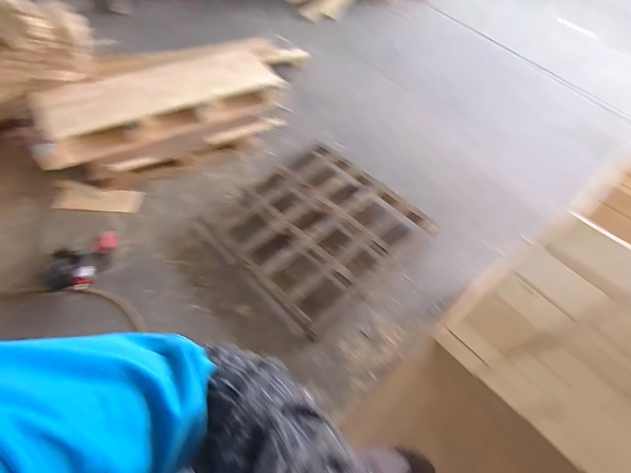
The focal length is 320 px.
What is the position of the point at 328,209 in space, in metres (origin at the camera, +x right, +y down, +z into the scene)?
(0.068, -0.140, 1.687)

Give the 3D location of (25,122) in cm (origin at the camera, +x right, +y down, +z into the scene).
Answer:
(-166.8, -65.7, 184.8)

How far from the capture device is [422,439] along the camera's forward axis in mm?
1191

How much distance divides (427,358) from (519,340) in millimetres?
356

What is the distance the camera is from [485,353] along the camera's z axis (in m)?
1.16

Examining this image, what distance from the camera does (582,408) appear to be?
985mm

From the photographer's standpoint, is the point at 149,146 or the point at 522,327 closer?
the point at 522,327

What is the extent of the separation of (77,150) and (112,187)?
24.5 centimetres

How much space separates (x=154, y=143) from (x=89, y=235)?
62.4cm

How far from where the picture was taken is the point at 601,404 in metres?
0.92

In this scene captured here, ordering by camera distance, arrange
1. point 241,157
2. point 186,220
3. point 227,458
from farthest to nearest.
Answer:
1. point 241,157
2. point 186,220
3. point 227,458

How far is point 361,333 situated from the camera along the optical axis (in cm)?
145.0

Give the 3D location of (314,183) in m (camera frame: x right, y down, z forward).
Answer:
(-0.008, -0.305, 1.864)

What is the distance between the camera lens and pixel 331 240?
67.14 inches

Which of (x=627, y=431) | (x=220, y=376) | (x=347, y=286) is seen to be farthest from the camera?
(x=347, y=286)

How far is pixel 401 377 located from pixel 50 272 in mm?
1619

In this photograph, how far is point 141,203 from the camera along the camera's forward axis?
70.88 inches

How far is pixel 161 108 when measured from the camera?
2031 millimetres

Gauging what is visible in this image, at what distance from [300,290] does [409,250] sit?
616 mm

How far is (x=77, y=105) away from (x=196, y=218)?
986mm

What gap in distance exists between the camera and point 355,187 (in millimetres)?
1920

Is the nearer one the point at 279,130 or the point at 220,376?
the point at 220,376

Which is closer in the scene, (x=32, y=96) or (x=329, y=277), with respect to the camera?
(x=329, y=277)
